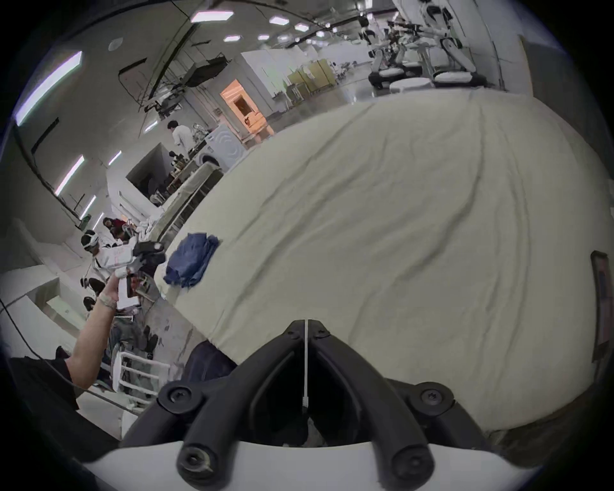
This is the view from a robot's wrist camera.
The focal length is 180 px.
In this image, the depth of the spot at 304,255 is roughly 12 inches.
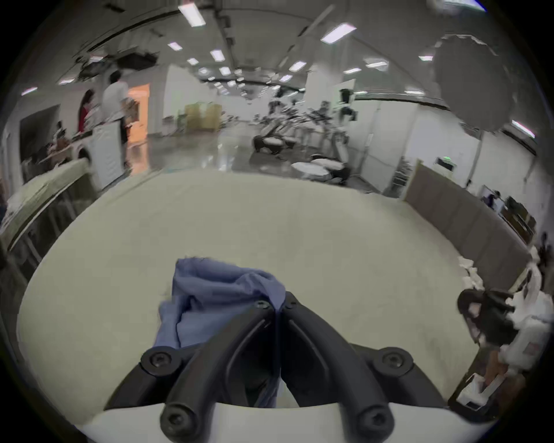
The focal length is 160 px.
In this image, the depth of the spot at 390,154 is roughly 90 inches.
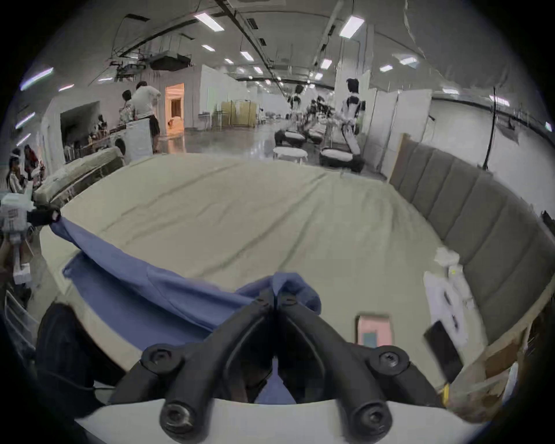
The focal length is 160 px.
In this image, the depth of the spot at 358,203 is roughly 24 inches.
